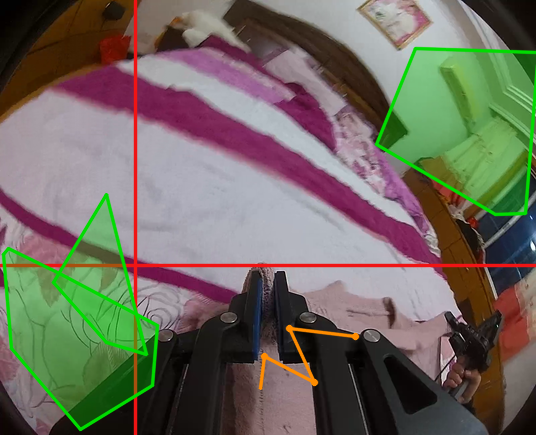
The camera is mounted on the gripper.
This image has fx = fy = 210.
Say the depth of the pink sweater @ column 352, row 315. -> ~9.8 inches
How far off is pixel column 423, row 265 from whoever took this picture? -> ~21.2 inches
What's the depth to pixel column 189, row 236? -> ~7.1 inches
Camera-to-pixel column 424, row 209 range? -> ~68.7 inches
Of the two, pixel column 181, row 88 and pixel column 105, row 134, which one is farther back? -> pixel column 181, row 88
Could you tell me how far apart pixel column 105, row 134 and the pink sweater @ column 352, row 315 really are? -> ~15.8 inches
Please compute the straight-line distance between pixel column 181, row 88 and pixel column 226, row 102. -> ~5.2 inches
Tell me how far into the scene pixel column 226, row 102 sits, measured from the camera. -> ~17.9 inches
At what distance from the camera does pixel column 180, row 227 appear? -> ~7.1 inches
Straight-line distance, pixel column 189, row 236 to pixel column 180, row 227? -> ~0.5 inches
